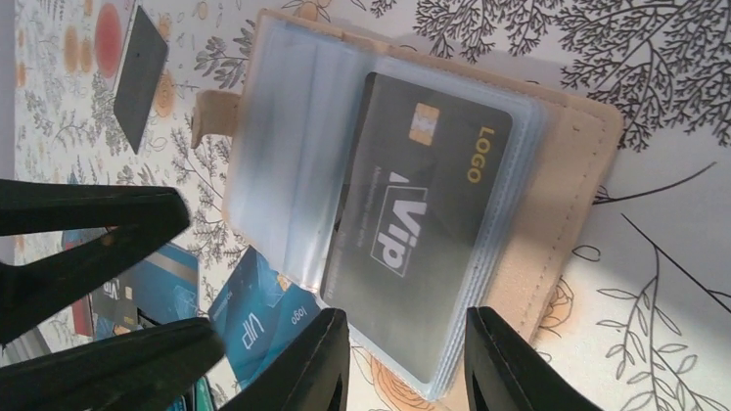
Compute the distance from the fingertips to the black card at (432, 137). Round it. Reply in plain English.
Straight-line range from the fingertips to the black card at (432, 137): 5 cm.

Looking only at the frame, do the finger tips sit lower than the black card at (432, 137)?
Yes.

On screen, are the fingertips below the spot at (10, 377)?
No.

